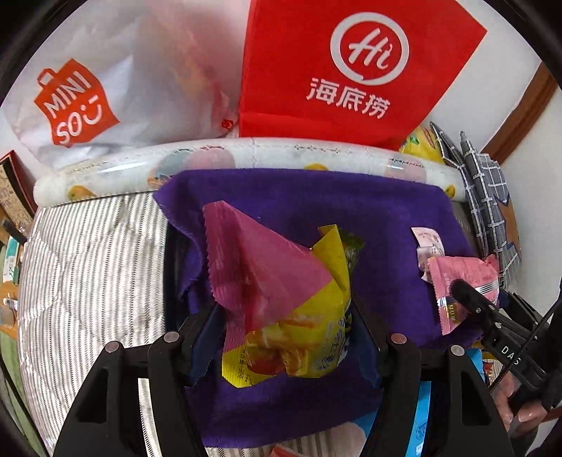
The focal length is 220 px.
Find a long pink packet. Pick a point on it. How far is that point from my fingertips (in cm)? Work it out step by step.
Where the fingertips would meet: at (284, 295), depth ≈ 13.1 cm
Long pink packet: at (262, 275), depth ≈ 9.1 cm
Ahead = object depth - fingertip depth = 9.1 - 13.1 = -4.0 cm
Right of the fingertips ≈ -0.9 cm
Down from the fingertips ≈ -1.9 cm
Total distance = sqrt(ahead^2 + right^2 + down^2) = sqrt((-4.0)^2 + (-0.9)^2 + (-1.9)^2) = 4.5 cm
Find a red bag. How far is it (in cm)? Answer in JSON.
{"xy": [360, 72], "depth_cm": 15.7}
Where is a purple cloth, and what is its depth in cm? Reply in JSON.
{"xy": [291, 202], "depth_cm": 20.3}
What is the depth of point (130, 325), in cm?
13.2
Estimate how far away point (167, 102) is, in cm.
14.1
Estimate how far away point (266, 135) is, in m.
0.226
